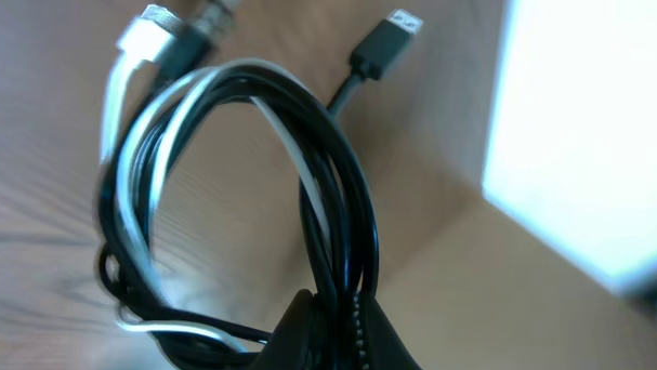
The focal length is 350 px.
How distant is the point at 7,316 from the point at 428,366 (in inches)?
30.95

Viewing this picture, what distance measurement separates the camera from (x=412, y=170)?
60.3 cm

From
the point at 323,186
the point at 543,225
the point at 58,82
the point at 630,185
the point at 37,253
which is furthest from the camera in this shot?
the point at 543,225

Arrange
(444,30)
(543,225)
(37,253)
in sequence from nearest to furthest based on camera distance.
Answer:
(37,253) → (444,30) → (543,225)

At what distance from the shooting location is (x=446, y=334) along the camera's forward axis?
82.8cm

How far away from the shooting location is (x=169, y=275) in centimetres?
37.8

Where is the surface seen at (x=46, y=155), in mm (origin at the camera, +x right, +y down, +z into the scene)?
(-183, -19, 230)

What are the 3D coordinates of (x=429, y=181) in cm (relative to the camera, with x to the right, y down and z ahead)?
(19.6, -0.7, 68.0)

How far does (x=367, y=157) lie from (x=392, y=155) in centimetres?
5.8

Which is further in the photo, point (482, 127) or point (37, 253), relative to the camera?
point (482, 127)

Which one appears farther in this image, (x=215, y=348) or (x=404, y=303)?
(x=404, y=303)

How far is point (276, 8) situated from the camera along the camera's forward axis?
0.266 metres

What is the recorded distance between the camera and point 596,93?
18.05 inches

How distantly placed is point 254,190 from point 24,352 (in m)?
0.250

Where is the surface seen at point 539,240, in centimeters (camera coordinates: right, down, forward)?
(52.3, 13.8, 85.3)

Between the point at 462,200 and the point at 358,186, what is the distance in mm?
889

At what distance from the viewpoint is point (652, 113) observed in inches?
16.63

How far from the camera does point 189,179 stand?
315mm

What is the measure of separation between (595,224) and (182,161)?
776 mm

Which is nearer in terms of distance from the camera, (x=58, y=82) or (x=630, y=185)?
(x=58, y=82)

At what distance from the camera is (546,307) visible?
0.786m

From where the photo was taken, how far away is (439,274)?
2.926 ft

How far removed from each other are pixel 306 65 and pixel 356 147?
0.156 metres
